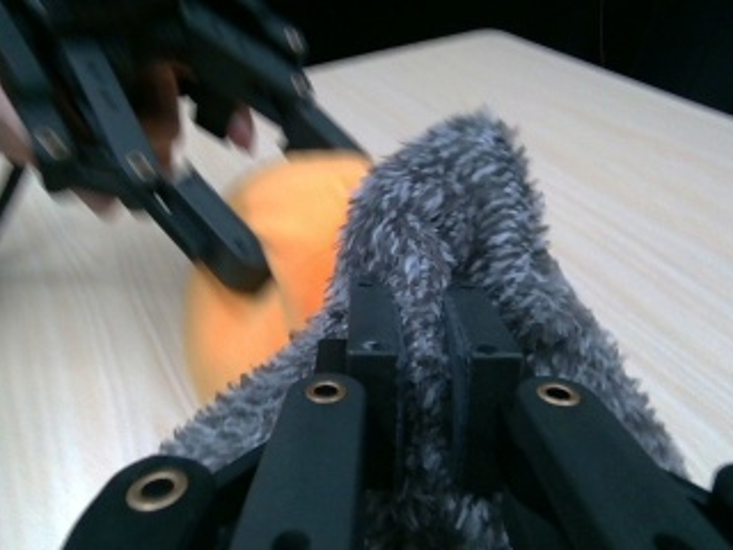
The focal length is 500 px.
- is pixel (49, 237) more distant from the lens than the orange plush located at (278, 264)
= Yes
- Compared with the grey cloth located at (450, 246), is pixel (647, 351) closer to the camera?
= No
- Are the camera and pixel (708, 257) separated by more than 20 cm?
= Yes
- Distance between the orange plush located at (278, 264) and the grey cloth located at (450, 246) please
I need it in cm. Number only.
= 5.0
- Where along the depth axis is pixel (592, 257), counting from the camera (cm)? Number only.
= 31.3
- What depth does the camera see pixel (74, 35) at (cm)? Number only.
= 15.0
